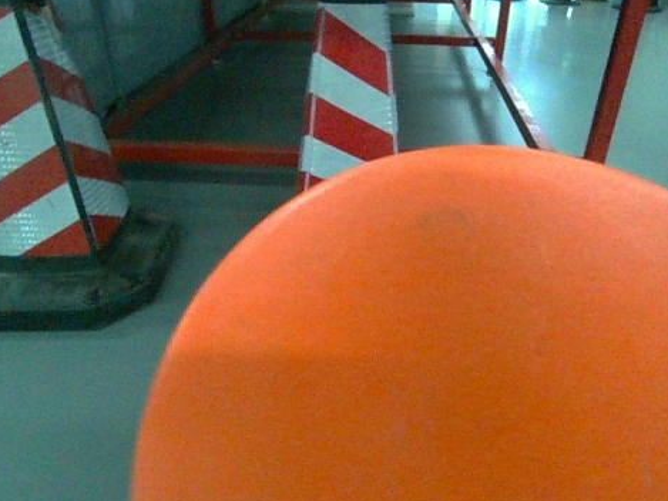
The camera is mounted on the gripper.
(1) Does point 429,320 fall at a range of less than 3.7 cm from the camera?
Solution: No
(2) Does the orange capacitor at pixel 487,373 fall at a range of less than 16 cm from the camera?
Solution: Yes
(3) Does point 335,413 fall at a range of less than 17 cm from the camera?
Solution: Yes
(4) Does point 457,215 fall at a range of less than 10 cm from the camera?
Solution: Yes
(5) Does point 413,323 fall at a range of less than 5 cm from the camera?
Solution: No
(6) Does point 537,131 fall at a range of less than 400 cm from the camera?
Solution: Yes
